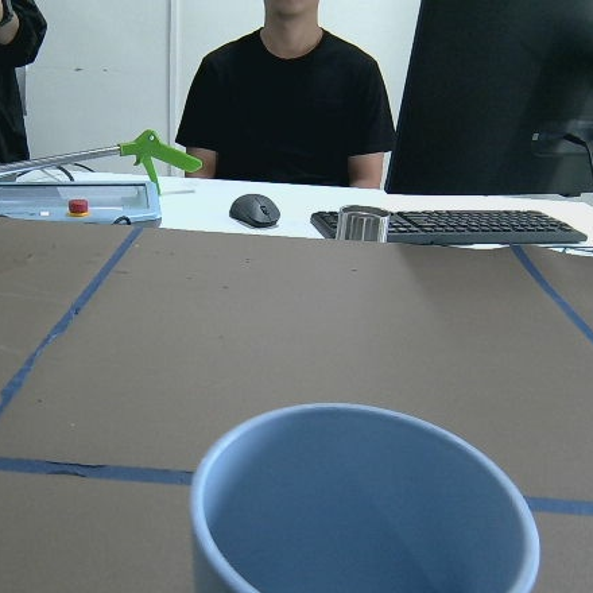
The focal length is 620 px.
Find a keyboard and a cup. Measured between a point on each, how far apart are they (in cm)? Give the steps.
Keyboard: at (454, 227), depth ≈ 102.8 cm
Cup: at (364, 533), depth ≈ 18.5 cm
Gap in the image plane ≈ 37.2 cm
Depth gap = 102.8 - 18.5 = 84.3 cm
Distance = sqrt(gap in the image plane^2 + depth gap^2) = sqrt(37.2^2 + 84.3^2) = 92.1 cm
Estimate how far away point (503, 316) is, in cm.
50.6
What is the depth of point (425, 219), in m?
1.06
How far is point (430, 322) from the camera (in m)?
0.49
